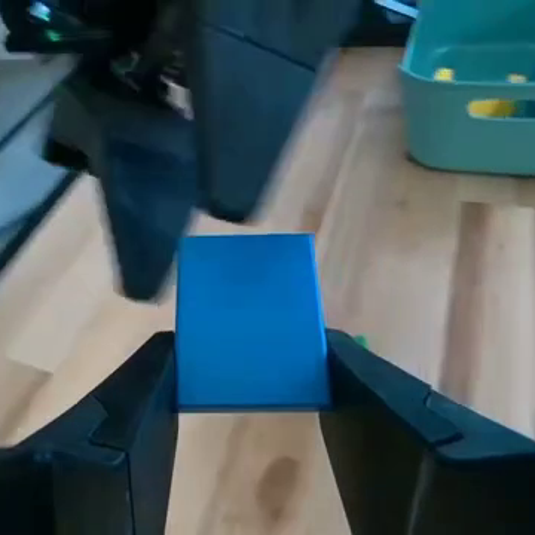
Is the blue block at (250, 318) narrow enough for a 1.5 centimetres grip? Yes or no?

no

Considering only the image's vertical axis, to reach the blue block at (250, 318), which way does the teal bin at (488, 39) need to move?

down

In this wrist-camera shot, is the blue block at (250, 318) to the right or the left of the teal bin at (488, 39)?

left

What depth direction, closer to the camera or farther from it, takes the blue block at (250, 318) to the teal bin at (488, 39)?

farther

